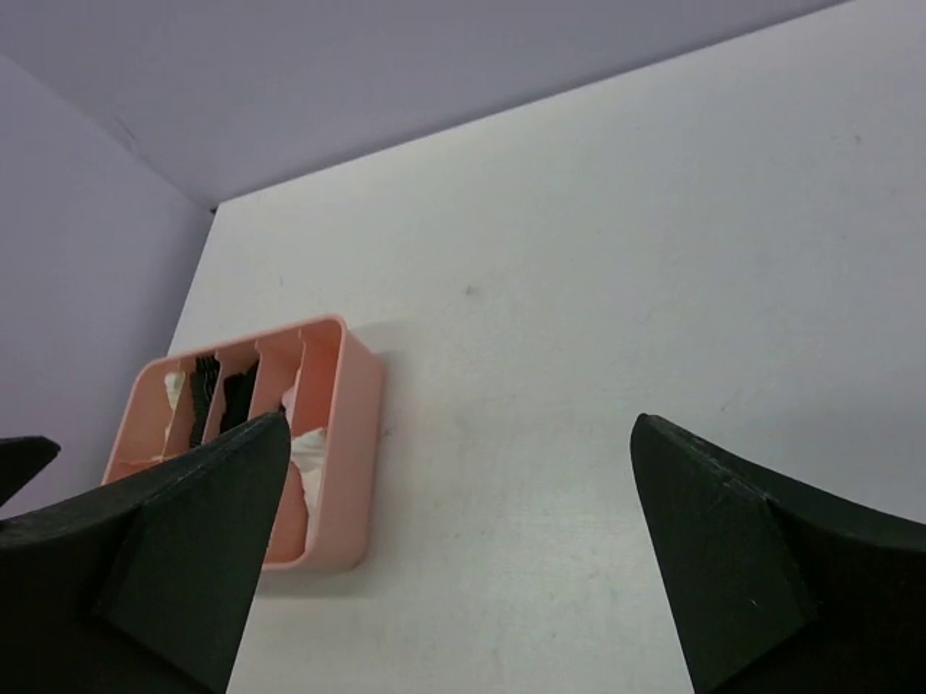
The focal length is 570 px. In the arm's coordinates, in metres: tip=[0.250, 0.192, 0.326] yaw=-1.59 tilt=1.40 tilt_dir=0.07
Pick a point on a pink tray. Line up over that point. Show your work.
Pink tray: at (339, 386)
Spot straight below the gripper: (674, 569)
Offset right in the image ≈ -0.248 m
Offset up in the image ≈ 0.161 m
Image right, in the arm's axes = (cos(yaw), sin(yaw)) = (cos(-1.59), sin(-1.59)) = (-0.019, -1.000)
Image up, in the arm's axes = (-sin(yaw), cos(yaw)) = (1.000, -0.019)
Move = offset right · image right + offset up · image up = -0.248 · (-0.019, -1.000) + 0.161 · (1.000, -0.019) = (0.166, 0.245) m
Goal = tip + move = (0.250, 0.192) + (0.166, 0.245) = (0.416, 0.437) m
Distance to move = √(0.166² + 0.245²) = 0.296 m
Lined up before moving (within 0.02 m)? 0.296 ≥ 0.02, so no
